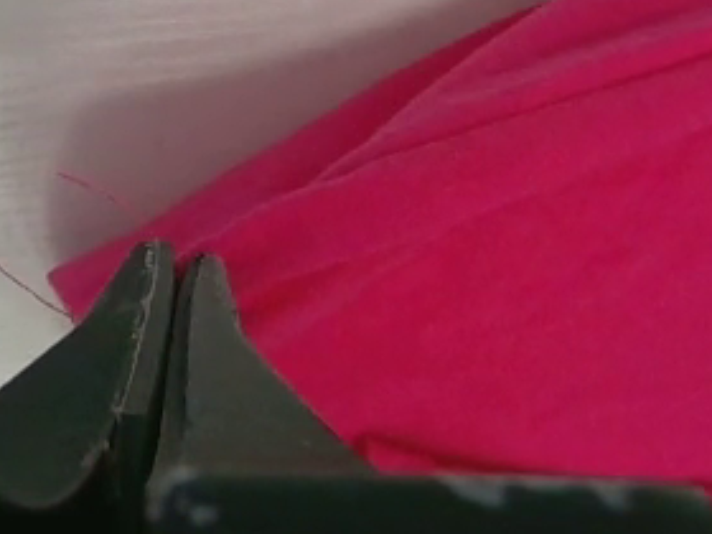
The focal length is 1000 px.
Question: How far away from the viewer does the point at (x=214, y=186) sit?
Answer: approximately 239 mm

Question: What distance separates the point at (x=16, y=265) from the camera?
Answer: approximately 233 mm

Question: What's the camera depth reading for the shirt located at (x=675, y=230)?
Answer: approximately 296 mm

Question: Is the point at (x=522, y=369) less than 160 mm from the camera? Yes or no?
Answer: no

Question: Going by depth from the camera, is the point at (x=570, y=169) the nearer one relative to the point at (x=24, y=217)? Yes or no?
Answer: no

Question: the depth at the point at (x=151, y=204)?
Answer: approximately 238 mm

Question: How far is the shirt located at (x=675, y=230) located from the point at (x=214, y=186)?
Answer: approximately 135 mm

